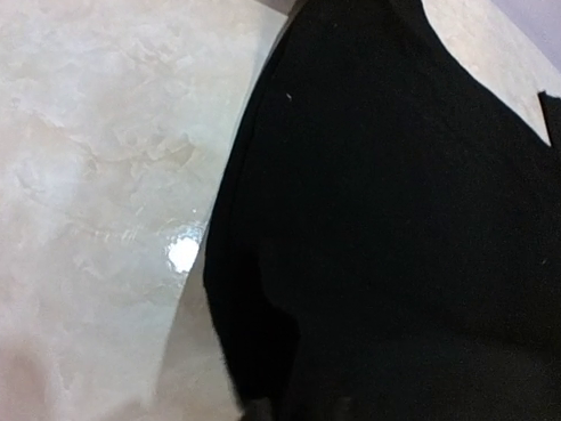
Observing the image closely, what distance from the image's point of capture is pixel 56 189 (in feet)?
0.616

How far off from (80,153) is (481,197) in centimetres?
32.9

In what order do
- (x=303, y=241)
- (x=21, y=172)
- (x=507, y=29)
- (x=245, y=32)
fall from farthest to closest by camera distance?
1. (x=507, y=29)
2. (x=245, y=32)
3. (x=303, y=241)
4. (x=21, y=172)

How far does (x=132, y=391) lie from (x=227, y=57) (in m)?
0.217

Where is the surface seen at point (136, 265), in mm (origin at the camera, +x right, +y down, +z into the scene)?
(-77, 29, 197)

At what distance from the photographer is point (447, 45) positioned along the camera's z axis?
1.259 feet

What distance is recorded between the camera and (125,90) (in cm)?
21.8

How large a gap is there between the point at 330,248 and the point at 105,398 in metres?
0.161

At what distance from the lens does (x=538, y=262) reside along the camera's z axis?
0.353m

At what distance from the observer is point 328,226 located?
249 mm

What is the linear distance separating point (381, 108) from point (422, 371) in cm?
20.1

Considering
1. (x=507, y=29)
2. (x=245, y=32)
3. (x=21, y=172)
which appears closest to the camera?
(x=21, y=172)

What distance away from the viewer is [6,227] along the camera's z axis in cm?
17.1

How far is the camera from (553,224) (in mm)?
390

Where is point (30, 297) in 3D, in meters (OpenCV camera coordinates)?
(-0.129, 0.044, 0.169)

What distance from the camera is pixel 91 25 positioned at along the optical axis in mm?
216

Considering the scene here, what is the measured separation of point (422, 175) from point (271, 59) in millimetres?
149

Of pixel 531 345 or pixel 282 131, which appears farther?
pixel 531 345

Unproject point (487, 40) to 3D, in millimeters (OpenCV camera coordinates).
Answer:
(276, -231, 438)

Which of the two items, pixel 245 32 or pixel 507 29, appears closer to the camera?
pixel 245 32

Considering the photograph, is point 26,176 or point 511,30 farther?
point 511,30

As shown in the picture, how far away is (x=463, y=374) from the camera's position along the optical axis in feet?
0.829

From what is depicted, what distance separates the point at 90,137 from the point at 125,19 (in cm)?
9.0
